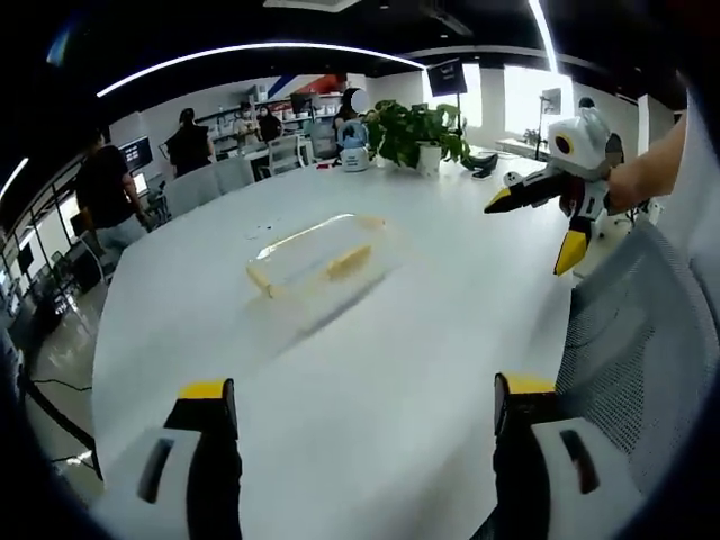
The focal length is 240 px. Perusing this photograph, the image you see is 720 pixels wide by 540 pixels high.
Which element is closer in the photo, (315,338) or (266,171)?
(315,338)

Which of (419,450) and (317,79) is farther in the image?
(317,79)

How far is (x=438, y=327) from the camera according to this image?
0.839 feet

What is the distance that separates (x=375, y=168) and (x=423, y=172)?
261 mm

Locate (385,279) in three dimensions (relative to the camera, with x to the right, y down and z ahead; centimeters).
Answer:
(2.8, 1.3, 33.4)

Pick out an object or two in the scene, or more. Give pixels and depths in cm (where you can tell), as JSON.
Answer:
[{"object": "clear plastic food container", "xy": [318, 253]}, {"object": "round white table", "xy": [371, 371], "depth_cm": 21.9}]

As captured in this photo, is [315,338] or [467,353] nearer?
[467,353]

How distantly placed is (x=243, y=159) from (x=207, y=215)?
1.491ft

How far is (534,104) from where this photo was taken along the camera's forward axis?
3.15 meters

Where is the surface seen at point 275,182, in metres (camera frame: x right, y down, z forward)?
(-0.381, -0.369, 0.913)

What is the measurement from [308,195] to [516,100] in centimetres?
560.4

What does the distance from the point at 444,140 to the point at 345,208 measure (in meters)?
0.44

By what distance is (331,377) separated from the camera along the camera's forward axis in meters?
0.22

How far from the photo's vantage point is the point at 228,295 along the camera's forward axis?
0.33 metres

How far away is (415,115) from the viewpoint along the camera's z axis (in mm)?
664

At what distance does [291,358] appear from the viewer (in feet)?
0.77

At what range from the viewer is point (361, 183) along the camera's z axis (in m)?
0.74

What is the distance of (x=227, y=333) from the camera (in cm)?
26.6
